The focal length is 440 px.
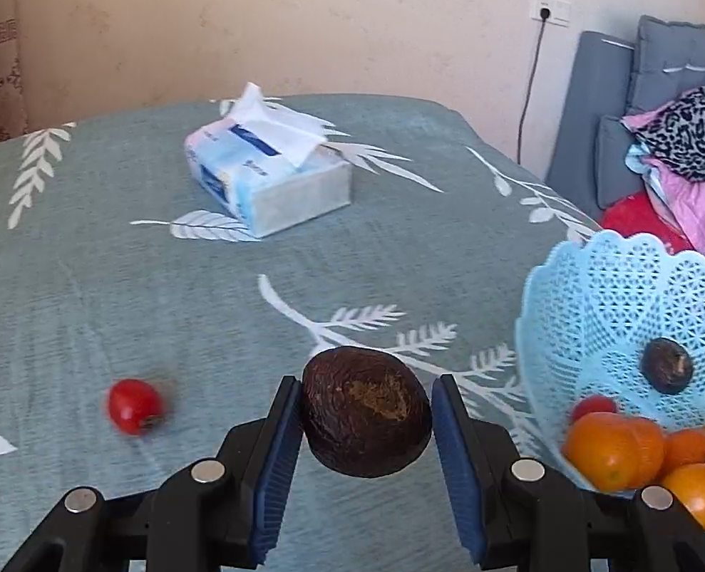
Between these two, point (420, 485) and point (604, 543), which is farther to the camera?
point (420, 485)

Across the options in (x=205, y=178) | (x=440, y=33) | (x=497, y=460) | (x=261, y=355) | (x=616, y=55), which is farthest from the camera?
(x=616, y=55)

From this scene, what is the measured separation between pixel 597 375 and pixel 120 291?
1.037 feet

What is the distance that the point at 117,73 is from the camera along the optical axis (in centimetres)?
87.6

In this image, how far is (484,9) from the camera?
1084mm

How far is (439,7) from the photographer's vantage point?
1045 millimetres

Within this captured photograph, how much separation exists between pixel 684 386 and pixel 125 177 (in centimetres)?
48.4

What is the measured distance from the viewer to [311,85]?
1086mm

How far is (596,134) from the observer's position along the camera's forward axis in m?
1.296

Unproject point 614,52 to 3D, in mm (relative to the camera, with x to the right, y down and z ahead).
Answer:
(919, -821, 1181)

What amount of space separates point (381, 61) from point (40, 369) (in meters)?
1.150

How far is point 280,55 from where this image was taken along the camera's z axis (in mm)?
1005

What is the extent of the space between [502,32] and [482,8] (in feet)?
0.368

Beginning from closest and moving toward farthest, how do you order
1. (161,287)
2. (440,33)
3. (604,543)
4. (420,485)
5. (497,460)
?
(604,543) → (497,460) → (420,485) → (161,287) → (440,33)

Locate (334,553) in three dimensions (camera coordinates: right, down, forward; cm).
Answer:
(-0.9, 11.7, 16.6)

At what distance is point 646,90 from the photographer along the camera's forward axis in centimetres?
118.4

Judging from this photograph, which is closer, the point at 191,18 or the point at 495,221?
the point at 495,221

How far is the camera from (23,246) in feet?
0.952

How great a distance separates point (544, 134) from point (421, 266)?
142.3 cm

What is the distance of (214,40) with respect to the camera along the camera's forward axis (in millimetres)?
923

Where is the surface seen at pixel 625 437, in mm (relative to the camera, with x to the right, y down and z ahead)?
(119, 67, 157)

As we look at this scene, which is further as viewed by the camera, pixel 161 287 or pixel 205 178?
pixel 205 178

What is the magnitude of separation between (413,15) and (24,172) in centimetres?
106.6
